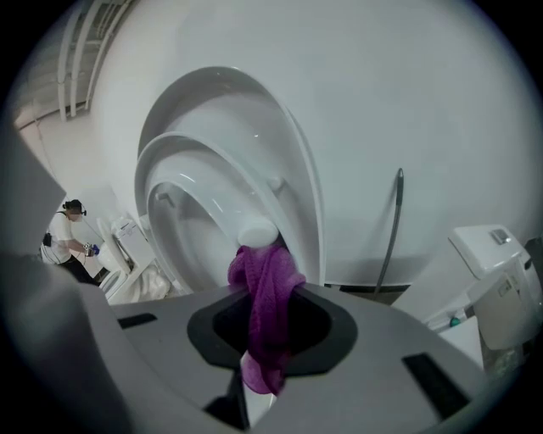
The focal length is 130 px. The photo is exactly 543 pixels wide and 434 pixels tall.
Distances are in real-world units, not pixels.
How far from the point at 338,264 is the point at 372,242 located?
220 mm

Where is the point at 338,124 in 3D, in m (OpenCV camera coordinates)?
(0.194, -0.282, 0.316)

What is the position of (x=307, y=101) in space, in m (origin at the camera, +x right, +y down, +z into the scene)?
(0.102, -0.352, 0.306)

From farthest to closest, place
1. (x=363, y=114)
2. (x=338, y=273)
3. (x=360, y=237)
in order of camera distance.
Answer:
(x=338, y=273)
(x=360, y=237)
(x=363, y=114)

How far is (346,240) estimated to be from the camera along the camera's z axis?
52.7 cm

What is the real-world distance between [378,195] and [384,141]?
18.6 cm

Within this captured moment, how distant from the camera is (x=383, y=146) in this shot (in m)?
0.299

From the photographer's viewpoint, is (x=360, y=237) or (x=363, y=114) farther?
(x=360, y=237)

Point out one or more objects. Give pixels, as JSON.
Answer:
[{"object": "seat bumper", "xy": [256, 232]}, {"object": "person", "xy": [68, 234]}, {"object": "cloth", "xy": [266, 288]}]

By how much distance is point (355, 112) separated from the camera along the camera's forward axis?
11.03 inches

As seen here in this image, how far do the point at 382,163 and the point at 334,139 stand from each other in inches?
6.92

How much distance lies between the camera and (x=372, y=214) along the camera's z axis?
426 mm

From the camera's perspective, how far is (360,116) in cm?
28.1

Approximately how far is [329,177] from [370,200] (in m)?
0.176

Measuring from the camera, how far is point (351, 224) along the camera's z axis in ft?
1.572

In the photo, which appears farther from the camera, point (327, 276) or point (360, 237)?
point (327, 276)

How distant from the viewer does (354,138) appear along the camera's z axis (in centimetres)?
32.2

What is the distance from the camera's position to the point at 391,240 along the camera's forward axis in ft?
1.403
